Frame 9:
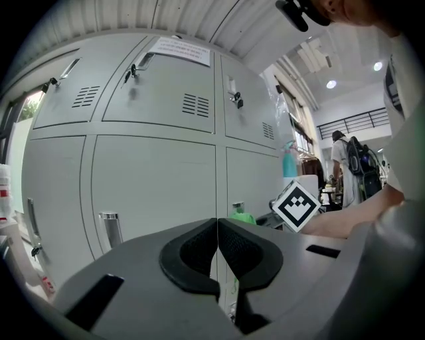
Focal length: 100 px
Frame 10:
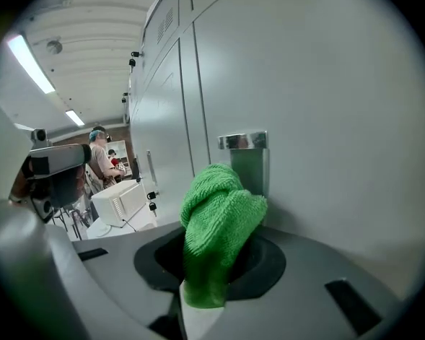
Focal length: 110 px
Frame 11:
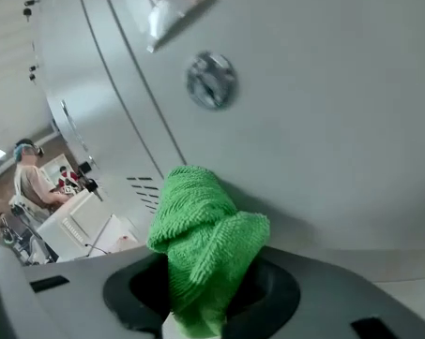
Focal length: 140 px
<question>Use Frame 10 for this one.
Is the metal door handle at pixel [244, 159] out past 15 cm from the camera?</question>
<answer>no</answer>
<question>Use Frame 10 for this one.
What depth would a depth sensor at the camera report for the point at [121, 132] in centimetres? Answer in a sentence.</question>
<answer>The point at [121, 132] has a depth from the camera of 336.6 cm.</answer>
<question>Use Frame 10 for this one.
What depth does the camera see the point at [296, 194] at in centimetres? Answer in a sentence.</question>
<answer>From the lens, the point at [296, 194] is about 6.1 cm away.</answer>
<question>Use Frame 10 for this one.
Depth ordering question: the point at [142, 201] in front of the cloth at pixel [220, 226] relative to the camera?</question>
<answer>no</answer>
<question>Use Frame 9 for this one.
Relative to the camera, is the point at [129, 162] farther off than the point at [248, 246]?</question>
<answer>yes</answer>
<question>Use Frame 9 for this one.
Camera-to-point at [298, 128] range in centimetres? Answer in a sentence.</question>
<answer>The depth of the point at [298, 128] is 269.6 cm.</answer>
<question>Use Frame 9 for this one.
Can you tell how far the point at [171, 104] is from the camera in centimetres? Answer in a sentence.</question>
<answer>The camera sees the point at [171, 104] at a depth of 20.0 cm.</answer>
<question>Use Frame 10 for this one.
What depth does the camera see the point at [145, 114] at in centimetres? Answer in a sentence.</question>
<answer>Relative to the camera, the point at [145, 114] sits at a depth of 23.9 cm.</answer>
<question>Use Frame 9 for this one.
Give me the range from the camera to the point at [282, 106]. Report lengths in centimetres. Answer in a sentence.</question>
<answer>The camera sees the point at [282, 106] at a depth of 67.4 cm.</answer>
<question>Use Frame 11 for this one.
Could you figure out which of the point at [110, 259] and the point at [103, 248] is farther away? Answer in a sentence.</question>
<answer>Between the point at [103, 248] and the point at [110, 259], the one that lies farther from the camera is the point at [103, 248].</answer>
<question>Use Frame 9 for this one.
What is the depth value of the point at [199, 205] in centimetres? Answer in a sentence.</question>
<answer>The camera is separated from the point at [199, 205] by 21.2 cm.</answer>
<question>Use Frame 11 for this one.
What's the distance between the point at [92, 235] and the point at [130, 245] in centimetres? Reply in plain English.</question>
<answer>Straight-line distance, the point at [92, 235] to the point at [130, 245]: 26.0 cm.</answer>
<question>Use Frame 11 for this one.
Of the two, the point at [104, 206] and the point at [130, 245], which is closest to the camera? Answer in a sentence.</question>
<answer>In the depth comparison of the point at [104, 206] and the point at [130, 245], the closer one is the point at [130, 245].</answer>
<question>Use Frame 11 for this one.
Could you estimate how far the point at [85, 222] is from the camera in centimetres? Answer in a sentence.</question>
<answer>The camera depth at the point at [85, 222] is 63.5 cm.</answer>
